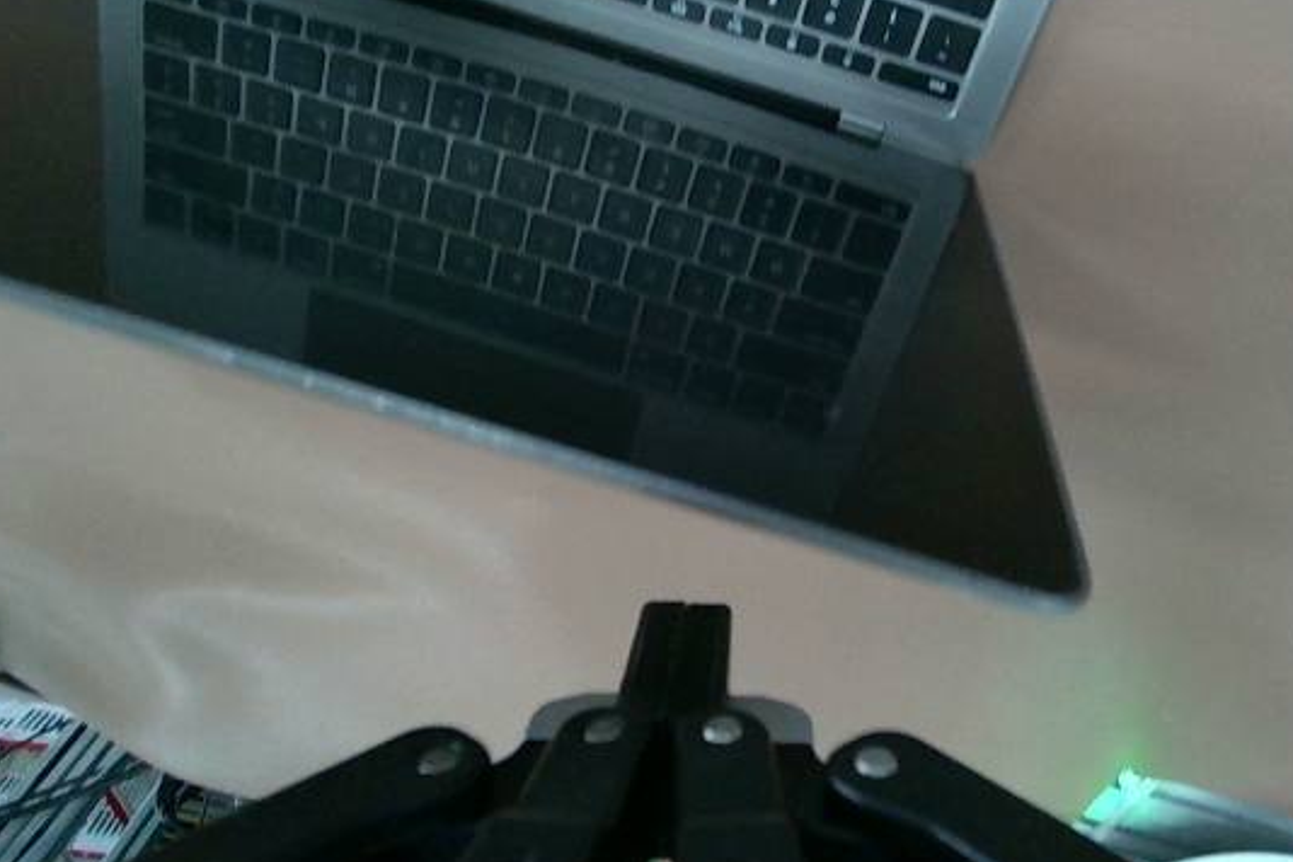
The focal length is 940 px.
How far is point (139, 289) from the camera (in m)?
0.164
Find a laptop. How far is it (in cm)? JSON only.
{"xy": [560, 73], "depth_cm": 29.4}
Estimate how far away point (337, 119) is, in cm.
23.7
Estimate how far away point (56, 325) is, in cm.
41.2
